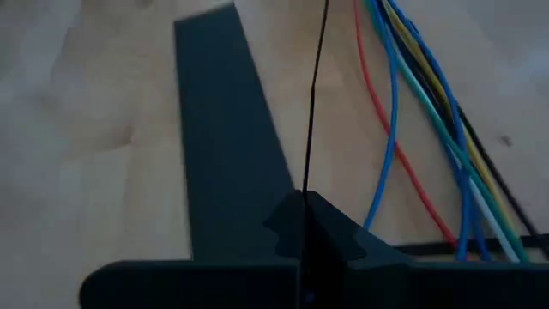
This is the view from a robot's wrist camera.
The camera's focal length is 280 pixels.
<question>Distance of the spot at column 37, row 136 relative to the spot at column 455, row 126? Measure in cm. Tell me briefly.</question>
<answer>About 26.8 cm.</answer>
<question>Distance of the spot at column 123, row 188 relative to the spot at column 479, row 171? Measure in cm. Tell me briefly.</question>
<answer>About 18.6 cm.</answer>
<question>Distance of the spot at column 413, row 250 relative to the spot at column 328, row 96? Measure in cm. Tell me briefly.</question>
<answer>About 9.5 cm.</answer>
<question>Measured from the camera, is the spot at column 123, row 188 farther than the spot at column 413, row 250? (Y/N)</question>
<answer>Y</answer>
<question>Depth-wise, which is further back, the spot at column 37, row 136 or the spot at column 124, row 239? Answer in a sentence.</question>
<answer>The spot at column 37, row 136 is deeper.</answer>
<question>Give me the depth of the spot at column 479, row 171. Measure in cm. Tell me briefly.</question>
<answer>Around 13.0 cm.</answer>
<question>Tell me the distance from the viewpoint to the spot at column 328, row 96. Measure in cm. Answer in a sentence.</question>
<answer>The depth is 17.0 cm.</answer>
